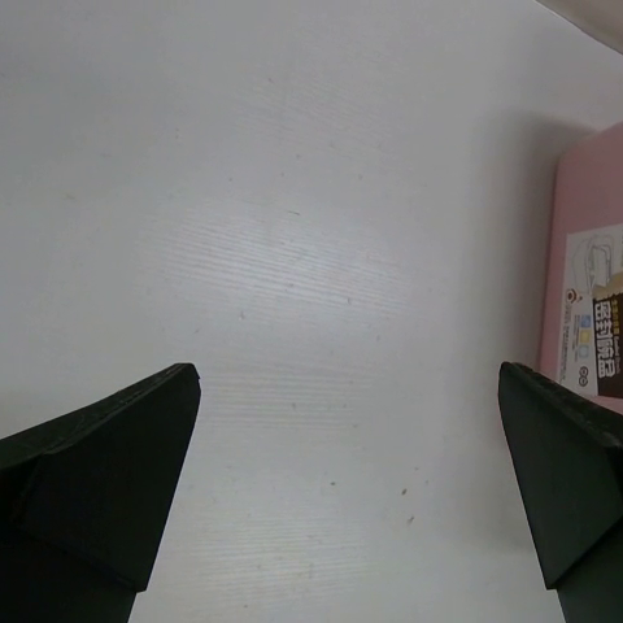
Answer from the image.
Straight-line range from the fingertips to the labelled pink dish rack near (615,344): 350 millimeters.
